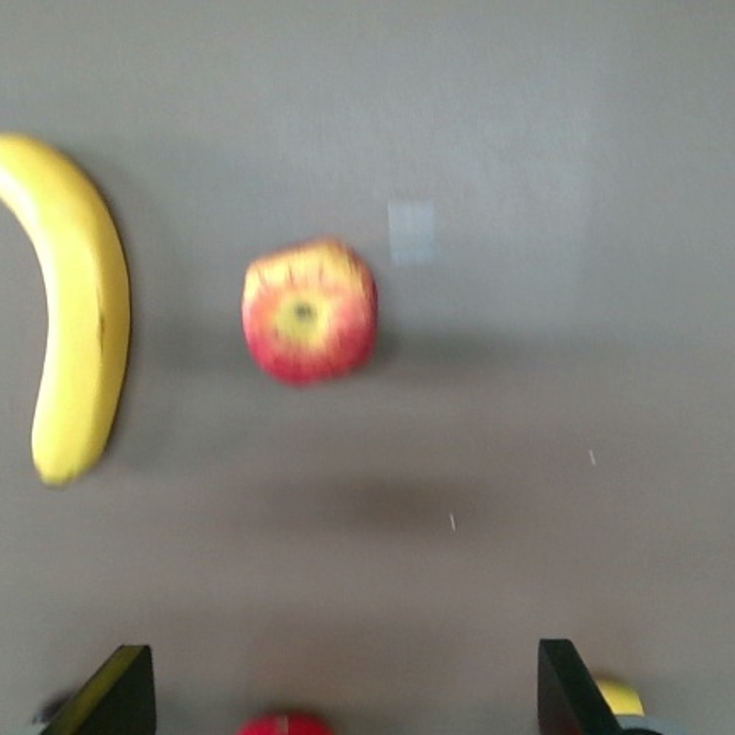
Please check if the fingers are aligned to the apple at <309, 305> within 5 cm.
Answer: No.
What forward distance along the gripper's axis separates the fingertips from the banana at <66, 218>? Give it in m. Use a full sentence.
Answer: The approach-axis offset between the TCP and the banana at <66, 218> is 0.170 m.
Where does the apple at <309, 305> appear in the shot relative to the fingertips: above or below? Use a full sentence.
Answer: In the shot, the apple at <309, 305> is above the fingertips.
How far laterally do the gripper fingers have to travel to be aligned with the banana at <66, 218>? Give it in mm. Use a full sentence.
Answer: To be in line with the banana at <66, 218>, the fingertips should slide 151 mm to the left.
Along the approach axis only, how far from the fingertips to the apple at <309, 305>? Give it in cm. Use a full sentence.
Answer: Looking down the gripper's axis, the fingertips are behind the apple at <309, 305> by 14.8 cm.
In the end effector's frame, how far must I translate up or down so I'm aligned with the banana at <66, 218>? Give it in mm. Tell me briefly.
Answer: Go 143 mm up.
